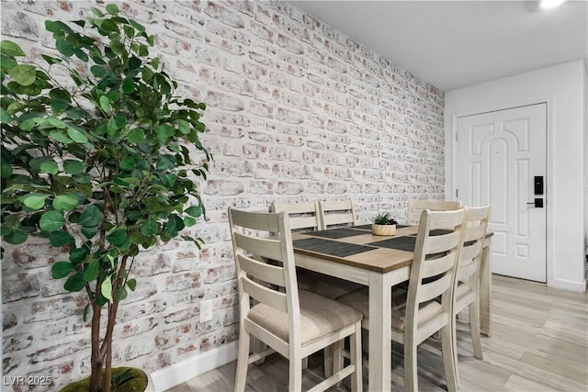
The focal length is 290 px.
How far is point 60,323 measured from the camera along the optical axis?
1.32 m

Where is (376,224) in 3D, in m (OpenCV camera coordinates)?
(0.58, 0.20, 2.05)

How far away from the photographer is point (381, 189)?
3.21 metres

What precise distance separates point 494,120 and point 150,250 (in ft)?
14.1

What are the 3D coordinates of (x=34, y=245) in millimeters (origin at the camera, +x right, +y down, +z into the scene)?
(-1122, 214, 1262)

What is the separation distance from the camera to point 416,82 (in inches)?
148

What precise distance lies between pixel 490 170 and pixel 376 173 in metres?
1.89

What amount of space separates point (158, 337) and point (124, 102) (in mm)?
1250

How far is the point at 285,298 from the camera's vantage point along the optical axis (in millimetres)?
1254

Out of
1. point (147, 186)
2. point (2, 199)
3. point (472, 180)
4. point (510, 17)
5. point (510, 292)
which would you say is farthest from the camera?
point (472, 180)

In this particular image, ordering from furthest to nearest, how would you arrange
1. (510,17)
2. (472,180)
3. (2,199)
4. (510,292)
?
(472,180) > (510,292) > (510,17) > (2,199)

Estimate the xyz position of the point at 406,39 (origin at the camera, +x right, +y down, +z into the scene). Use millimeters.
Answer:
(1101, -1528, 2855)

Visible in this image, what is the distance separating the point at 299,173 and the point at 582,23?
2835mm

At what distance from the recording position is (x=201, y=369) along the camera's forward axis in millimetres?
1771

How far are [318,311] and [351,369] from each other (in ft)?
1.08

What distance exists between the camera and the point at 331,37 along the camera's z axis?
8.68 ft

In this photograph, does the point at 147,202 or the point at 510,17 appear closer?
the point at 147,202

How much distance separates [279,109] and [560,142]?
11.0 feet

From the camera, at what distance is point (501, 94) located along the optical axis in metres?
3.79

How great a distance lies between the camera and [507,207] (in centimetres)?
374

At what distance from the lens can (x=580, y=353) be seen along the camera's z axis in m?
1.98

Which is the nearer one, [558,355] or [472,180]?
[558,355]

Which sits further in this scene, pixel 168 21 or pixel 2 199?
pixel 168 21
